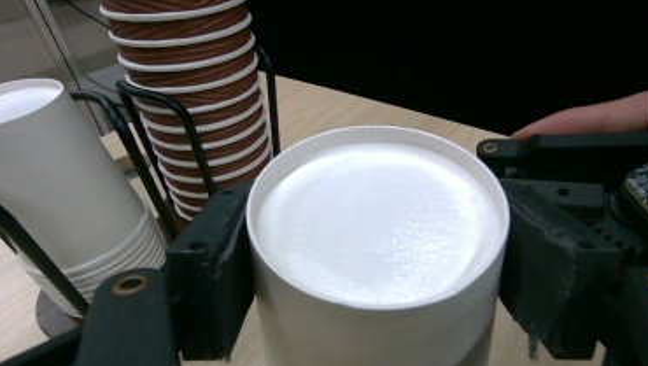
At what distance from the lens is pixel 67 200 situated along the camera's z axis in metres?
0.204

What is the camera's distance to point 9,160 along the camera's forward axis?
0.182 metres

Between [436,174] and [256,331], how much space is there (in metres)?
0.196

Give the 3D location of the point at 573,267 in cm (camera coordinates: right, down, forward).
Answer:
(4.4, 1.5, 6.5)

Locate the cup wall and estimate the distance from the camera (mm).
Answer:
[377, 342], 69 mm

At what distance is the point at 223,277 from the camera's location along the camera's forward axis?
0.247ft

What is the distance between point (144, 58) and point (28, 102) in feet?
0.203

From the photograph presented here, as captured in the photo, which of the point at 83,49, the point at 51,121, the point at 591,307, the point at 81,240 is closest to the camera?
the point at 591,307

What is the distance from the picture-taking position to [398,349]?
7.0 centimetres

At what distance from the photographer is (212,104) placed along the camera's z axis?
9.61 inches

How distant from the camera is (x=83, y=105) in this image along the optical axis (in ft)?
4.907

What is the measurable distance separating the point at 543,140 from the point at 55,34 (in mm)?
1658

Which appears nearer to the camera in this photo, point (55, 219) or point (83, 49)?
point (55, 219)

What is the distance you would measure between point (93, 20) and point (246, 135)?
1.474 m

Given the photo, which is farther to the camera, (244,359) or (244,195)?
(244,359)

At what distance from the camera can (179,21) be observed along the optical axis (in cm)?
21.3

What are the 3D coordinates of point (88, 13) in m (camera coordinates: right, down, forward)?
(-0.836, -0.605, 1.376)

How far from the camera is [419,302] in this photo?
0.066 meters
